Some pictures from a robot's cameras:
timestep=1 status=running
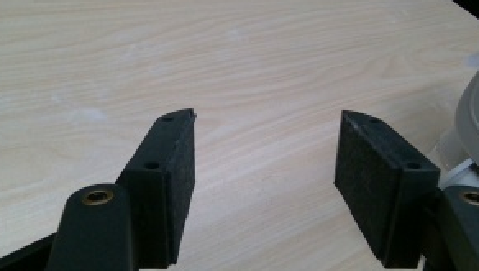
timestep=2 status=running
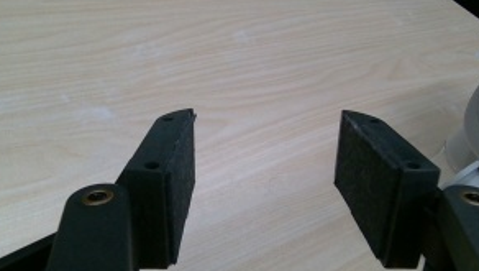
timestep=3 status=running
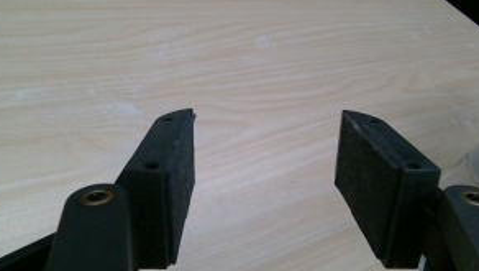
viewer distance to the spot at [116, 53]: 300 millimetres
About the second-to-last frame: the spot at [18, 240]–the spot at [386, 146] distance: 193 millimetres
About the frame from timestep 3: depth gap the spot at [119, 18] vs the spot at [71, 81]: 65 millimetres
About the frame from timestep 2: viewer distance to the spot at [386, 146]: 87 millimetres
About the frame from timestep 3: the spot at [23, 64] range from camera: 265 millimetres
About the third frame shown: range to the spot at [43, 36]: 290 millimetres
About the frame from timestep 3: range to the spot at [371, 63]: 401 millimetres
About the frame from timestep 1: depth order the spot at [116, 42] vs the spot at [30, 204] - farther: the spot at [116, 42]
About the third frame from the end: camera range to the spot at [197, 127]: 272 millimetres
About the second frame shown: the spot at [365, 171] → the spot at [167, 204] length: 51 millimetres
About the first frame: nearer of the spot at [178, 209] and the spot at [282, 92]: the spot at [178, 209]
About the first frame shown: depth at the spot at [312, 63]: 364 millimetres
